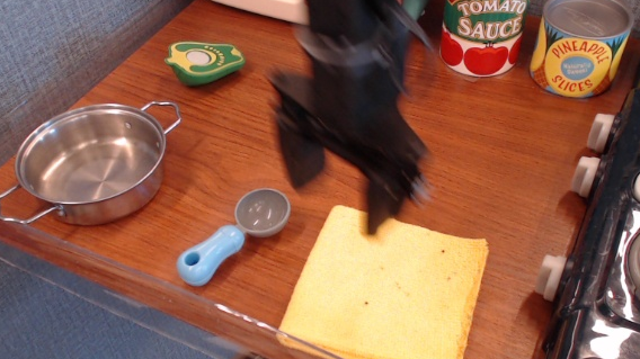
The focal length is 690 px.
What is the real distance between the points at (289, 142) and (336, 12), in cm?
9.5
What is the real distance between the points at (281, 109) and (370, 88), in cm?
6.4
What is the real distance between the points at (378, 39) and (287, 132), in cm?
8.2
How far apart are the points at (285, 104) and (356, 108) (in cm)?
5.9
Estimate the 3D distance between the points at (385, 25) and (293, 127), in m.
0.079
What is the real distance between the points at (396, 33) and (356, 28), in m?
0.031
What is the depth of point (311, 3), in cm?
29.6
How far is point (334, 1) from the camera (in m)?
0.288
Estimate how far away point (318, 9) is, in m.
0.296
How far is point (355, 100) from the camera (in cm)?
31.8
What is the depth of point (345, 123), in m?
0.327
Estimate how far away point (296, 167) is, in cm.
38.2
